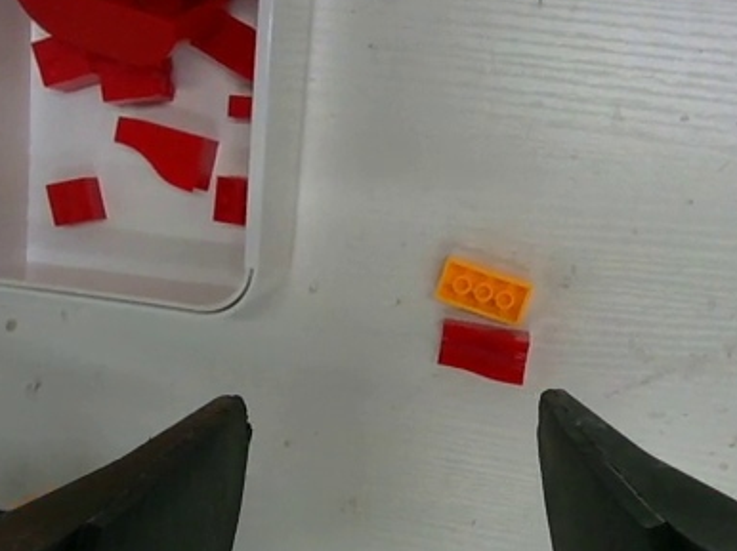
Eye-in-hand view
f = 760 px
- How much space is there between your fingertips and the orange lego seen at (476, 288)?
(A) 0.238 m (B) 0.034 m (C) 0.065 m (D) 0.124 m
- D
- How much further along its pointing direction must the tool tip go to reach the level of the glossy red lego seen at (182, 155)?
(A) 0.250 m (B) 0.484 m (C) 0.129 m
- C
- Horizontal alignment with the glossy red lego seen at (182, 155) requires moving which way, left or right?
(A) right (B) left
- B
